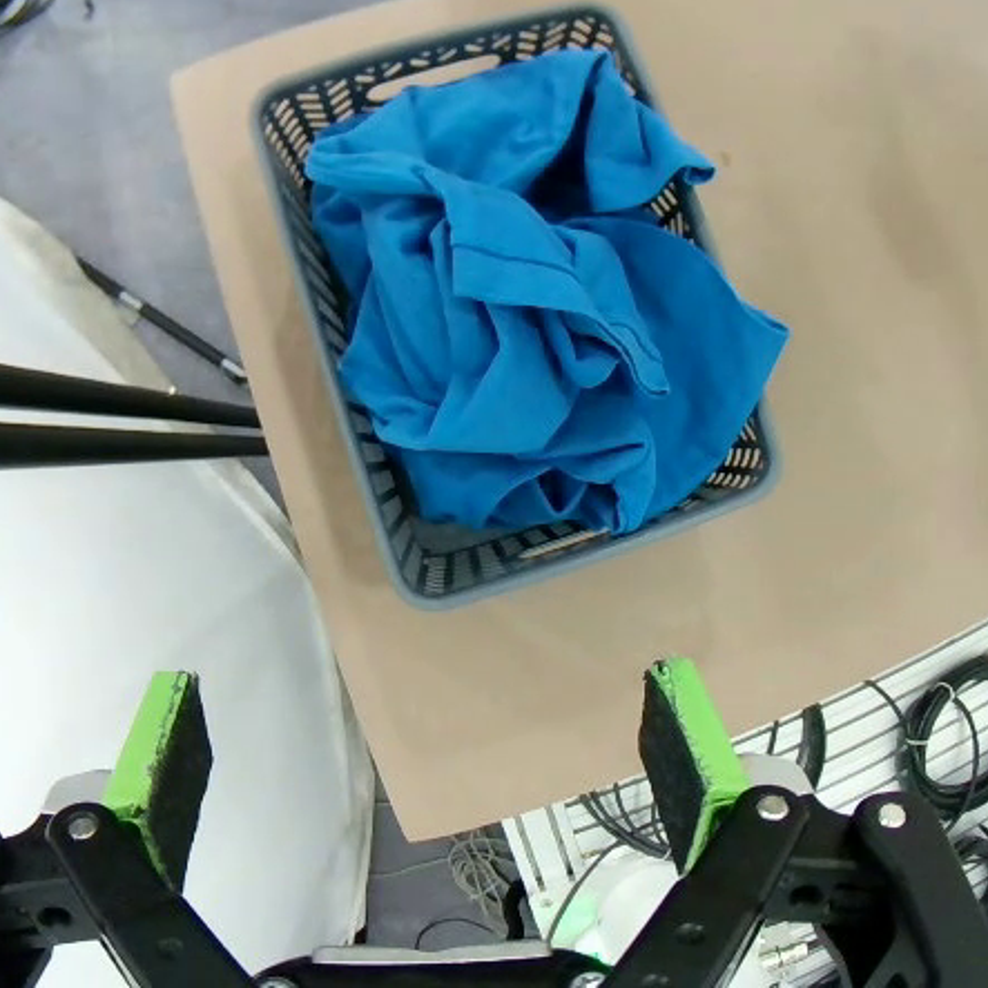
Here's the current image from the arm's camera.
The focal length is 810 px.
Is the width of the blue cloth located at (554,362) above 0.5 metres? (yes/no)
No
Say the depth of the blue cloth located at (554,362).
Around 0.381 metres.
